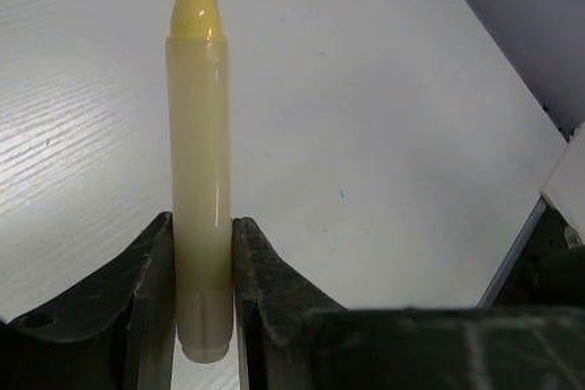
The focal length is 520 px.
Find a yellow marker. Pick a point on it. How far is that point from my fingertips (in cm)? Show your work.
Where the fingertips would meet: at (206, 225), depth ≈ 14.9 cm
Yellow marker: at (194, 49), depth ≈ 11.8 cm
Ahead = object depth − fingertip depth = 11.8 − 14.9 = -3.1 cm
Right of the fingertips ≈ -0.1 cm
Down from the fingertips ≈ -4.4 cm
Total distance = √(ahead² + right² + down²) = √((-3.1)² + (-0.1)² + (-4.4)²) = 5.4 cm
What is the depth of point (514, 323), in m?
0.035
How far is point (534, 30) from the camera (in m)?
0.641
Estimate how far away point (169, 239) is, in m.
0.120
